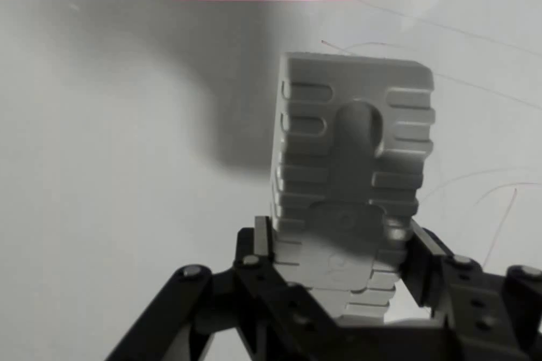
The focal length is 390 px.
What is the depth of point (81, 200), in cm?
34.6
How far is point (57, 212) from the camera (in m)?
0.350
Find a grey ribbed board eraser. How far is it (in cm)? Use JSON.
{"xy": [354, 120], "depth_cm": 13.6}
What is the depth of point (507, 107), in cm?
31.3
